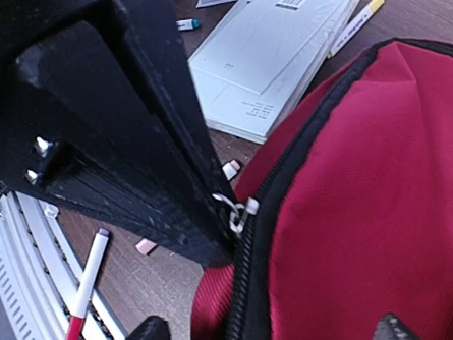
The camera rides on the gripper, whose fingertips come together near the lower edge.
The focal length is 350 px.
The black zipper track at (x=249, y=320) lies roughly 15 mm from the fingertips.
